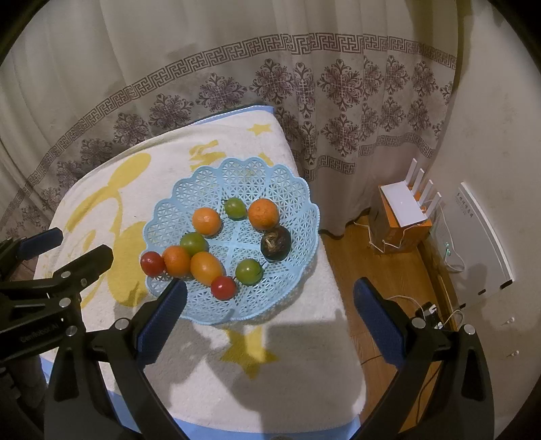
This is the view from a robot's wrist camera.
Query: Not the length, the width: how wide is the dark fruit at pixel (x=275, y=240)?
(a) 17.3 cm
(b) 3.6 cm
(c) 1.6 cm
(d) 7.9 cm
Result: (b)
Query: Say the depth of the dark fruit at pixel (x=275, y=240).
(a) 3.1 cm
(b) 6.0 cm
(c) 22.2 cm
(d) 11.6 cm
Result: (c)
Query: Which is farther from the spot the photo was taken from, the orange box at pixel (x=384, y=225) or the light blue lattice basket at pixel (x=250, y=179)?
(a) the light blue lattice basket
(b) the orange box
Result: (b)
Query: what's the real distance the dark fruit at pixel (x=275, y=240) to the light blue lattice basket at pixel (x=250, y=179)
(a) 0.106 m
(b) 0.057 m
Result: (a)
